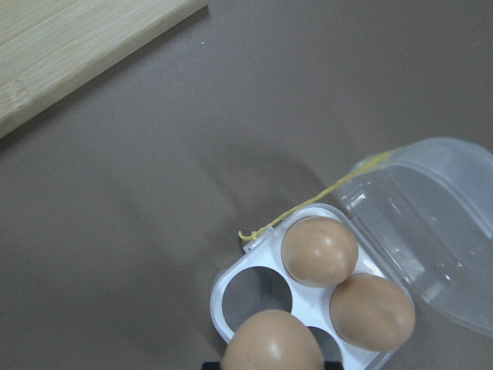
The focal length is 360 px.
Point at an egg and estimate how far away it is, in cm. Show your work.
Pixel: (273, 341)
Opposite edges: (232, 339), (315, 339)
Apparent size = 315 − 232 = 83 px
Actual size ≈ 3.5 cm
Depth = focal length × actual size / apparent size = 360 × 3.5 / 83 = 15.2 cm
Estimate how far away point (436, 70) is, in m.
0.292
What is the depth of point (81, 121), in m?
0.239
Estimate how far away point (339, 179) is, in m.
0.264
